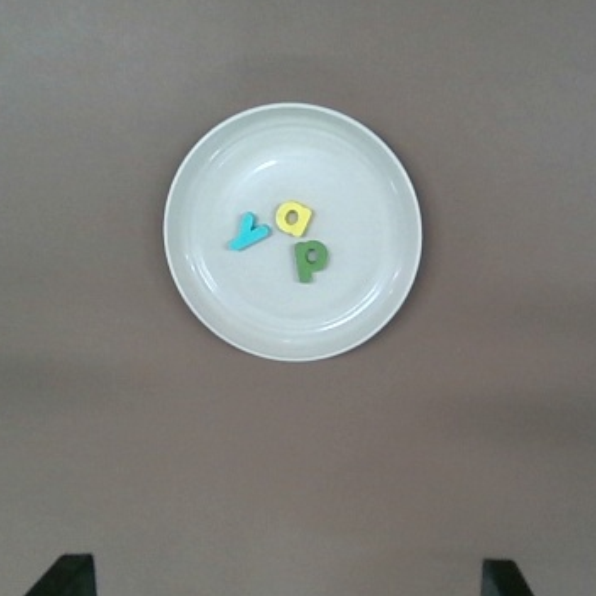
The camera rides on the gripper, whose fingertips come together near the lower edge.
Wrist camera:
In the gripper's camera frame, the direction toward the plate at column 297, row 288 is up.
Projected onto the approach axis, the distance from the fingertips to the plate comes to 378mm.
